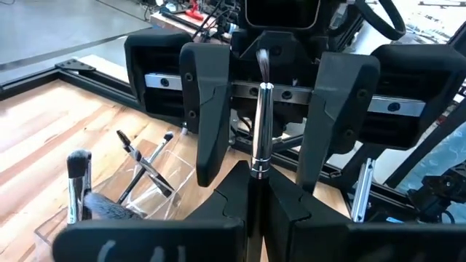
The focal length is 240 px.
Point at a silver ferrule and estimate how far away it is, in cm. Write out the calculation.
Location: (264, 109)
Edge pixels: (260, 178), (266, 82)
Size in pixels = √((266 − 260)² + (178 − 82)²) = 96 px
Actual size ≈ 3.5 cm
Distance = focal length × actual size ÷ size in pixels = 240 × 3.5 ÷ 96 = 8.8 cm
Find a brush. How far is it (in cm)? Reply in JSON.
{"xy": [105, 208], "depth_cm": 19.4}
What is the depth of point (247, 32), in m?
0.156
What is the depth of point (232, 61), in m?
0.139
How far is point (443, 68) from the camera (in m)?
0.119
